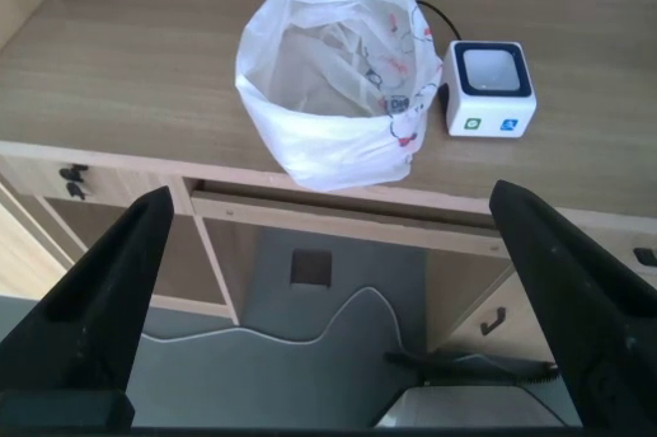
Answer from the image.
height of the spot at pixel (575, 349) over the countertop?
30 cm.
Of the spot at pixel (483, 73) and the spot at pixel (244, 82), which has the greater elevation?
The spot at pixel (244, 82).
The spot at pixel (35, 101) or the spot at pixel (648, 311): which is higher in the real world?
The spot at pixel (648, 311).
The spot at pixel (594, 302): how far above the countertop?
31 cm.
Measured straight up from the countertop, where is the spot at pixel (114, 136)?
0 cm.
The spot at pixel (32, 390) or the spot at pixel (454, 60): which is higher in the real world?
The spot at pixel (32, 390).
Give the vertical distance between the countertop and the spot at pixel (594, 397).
30 cm.
